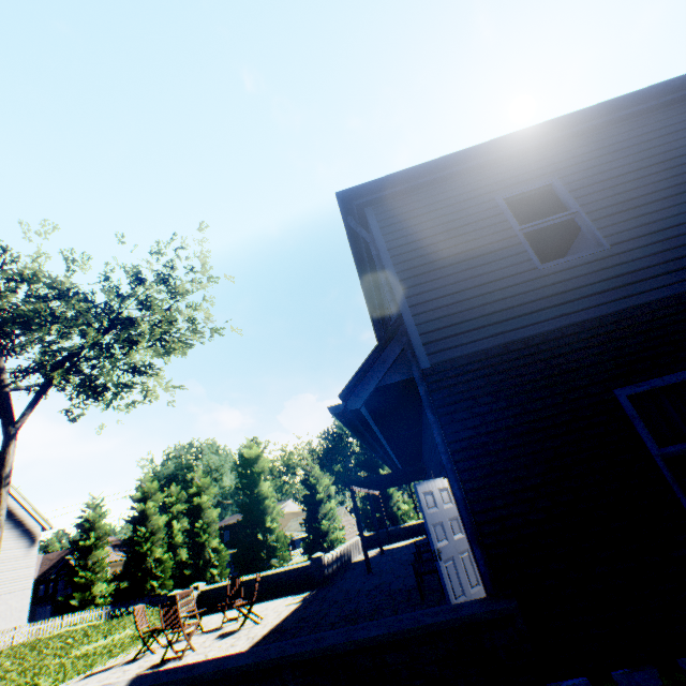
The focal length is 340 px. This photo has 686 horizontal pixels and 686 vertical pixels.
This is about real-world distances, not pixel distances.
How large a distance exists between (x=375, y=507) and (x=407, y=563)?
1661 centimetres

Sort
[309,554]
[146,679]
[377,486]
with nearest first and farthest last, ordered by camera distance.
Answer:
1. [146,679]
2. [377,486]
3. [309,554]

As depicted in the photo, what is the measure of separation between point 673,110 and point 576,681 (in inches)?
328

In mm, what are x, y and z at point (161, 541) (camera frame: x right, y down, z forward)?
(-16718, 18296, 31562)

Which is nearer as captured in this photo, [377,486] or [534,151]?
[534,151]

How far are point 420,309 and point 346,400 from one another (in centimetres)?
177

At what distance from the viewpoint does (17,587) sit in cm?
2114

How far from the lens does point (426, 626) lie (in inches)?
141

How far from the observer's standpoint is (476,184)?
19.6 ft

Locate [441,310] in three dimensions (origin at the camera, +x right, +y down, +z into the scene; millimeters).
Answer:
(1465, -488, 5125)

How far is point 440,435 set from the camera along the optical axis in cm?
445

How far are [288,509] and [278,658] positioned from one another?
67.5m

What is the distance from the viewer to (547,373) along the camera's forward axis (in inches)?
175

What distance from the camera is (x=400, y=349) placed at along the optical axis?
5.10m

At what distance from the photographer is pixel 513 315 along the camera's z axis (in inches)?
191

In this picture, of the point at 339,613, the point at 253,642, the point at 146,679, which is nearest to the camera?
the point at 146,679

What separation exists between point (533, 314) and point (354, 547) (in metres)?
18.1

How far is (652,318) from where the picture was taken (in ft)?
14.6

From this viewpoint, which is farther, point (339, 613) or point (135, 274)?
point (135, 274)

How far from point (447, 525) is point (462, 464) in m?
2.74

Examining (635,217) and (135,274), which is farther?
(135,274)

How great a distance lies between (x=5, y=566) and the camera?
68.5ft

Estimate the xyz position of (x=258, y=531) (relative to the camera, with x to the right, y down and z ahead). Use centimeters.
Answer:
(-699, 1563, 2850)
